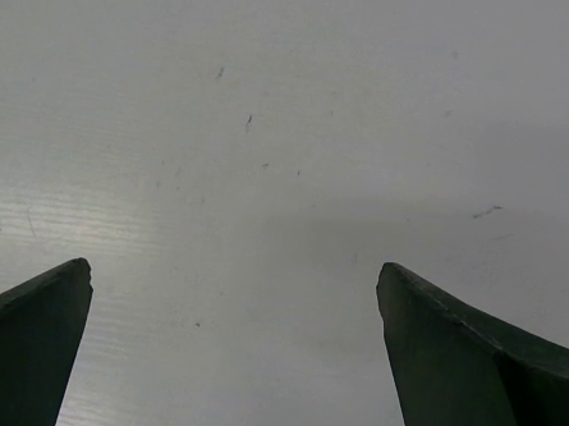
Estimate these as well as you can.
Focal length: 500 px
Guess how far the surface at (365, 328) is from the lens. 11.1 inches.
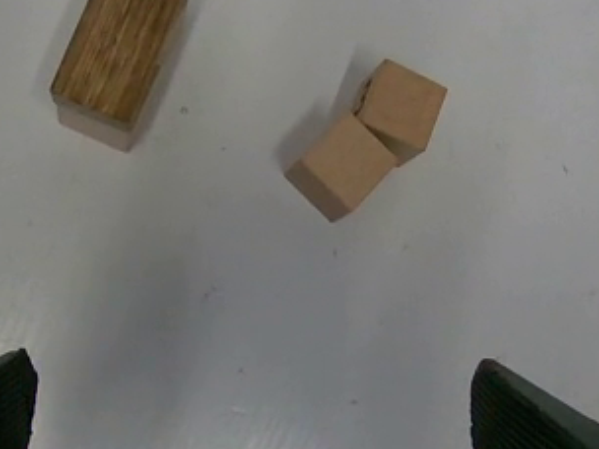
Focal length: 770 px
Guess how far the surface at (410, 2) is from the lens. 14.2 inches.
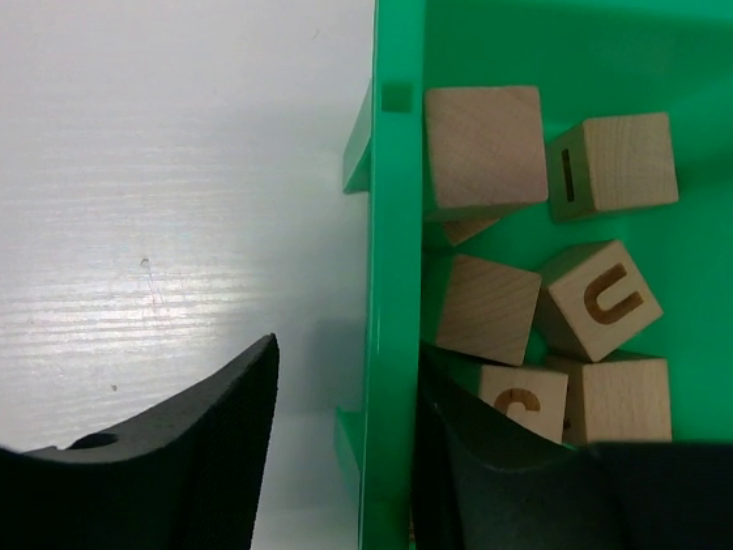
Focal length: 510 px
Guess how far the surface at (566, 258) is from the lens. 7.1 inches.
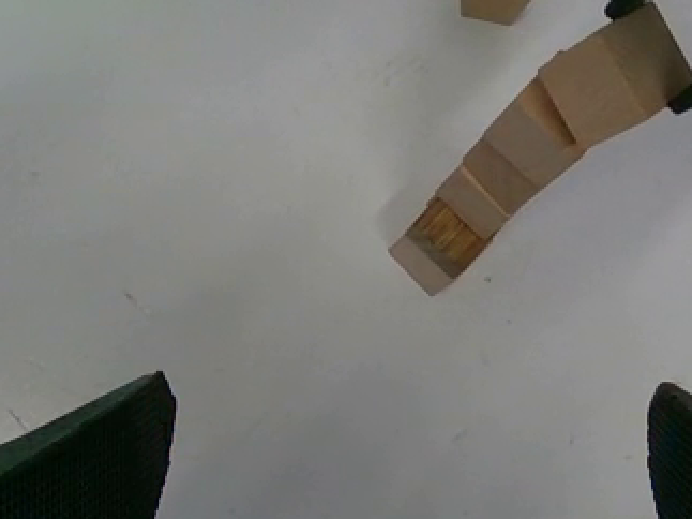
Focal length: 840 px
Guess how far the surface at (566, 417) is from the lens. 15.5 inches.
